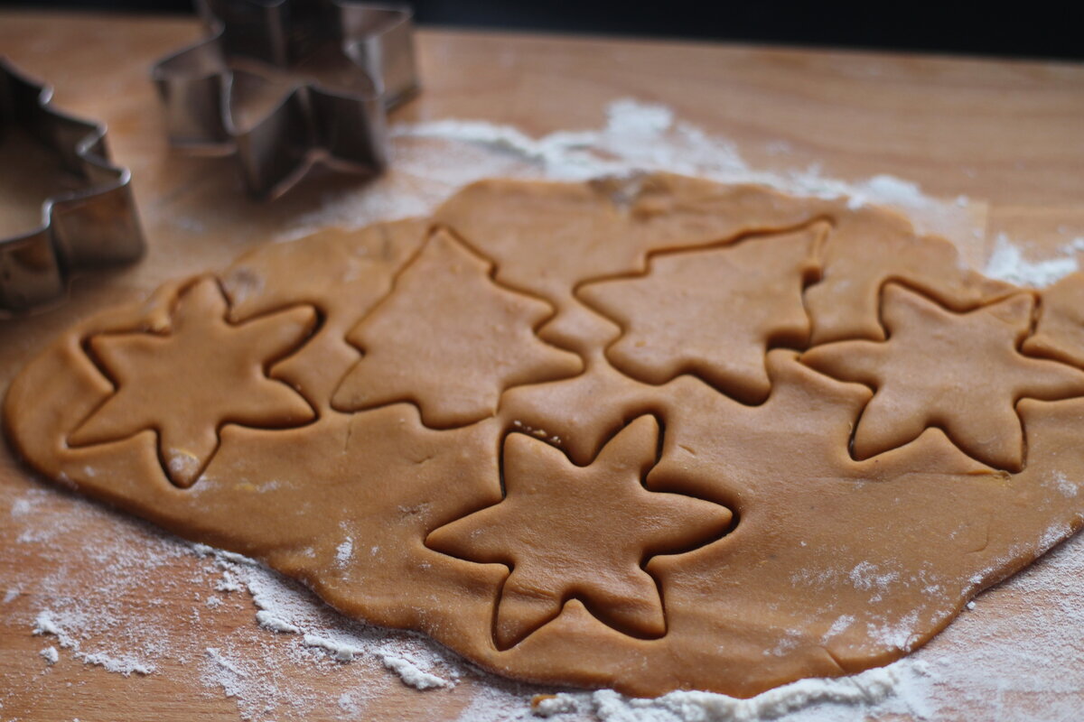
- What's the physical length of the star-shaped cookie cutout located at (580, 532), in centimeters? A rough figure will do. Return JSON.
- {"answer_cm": 7}
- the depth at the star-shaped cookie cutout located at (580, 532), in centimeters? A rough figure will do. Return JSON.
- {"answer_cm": 38}
